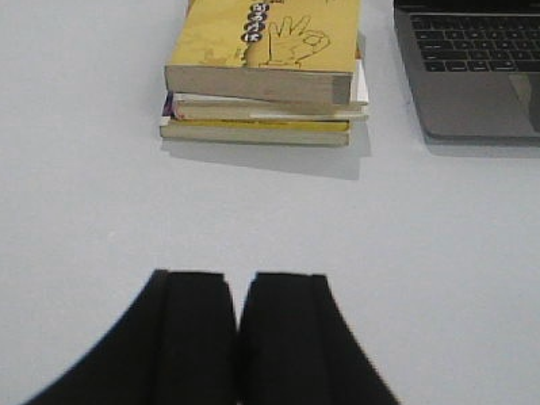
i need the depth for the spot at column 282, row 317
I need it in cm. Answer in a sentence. The spot at column 282, row 317 is at a depth of 10.3 centimeters.
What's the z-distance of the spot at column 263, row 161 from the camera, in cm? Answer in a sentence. The spot at column 263, row 161 is at a depth of 52.1 centimeters.
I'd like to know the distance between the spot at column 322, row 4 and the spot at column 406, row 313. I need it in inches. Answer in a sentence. From the spot at column 322, row 4 to the spot at column 406, row 313 it is 11.1 inches.
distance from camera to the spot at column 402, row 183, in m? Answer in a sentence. Relative to the camera, the spot at column 402, row 183 sits at a depth of 0.506 meters.
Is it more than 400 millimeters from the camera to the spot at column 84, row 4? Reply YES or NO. YES.
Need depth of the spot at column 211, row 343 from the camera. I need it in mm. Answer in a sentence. The estimated depth of the spot at column 211, row 343 from the camera is 95 millimeters.
